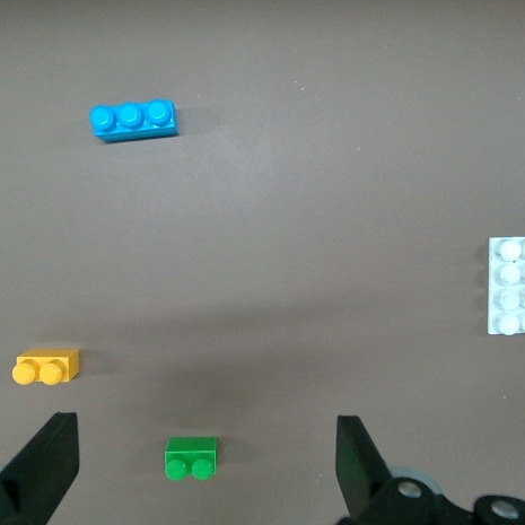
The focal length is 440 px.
the green two-stud brick @ <193, 457> real width	6.3 cm
measured distance the yellow block @ <47, 368> to the longer blue brick @ <133, 121>	30.3 cm
camera depth of the longer blue brick @ <133, 121>	49.0 cm
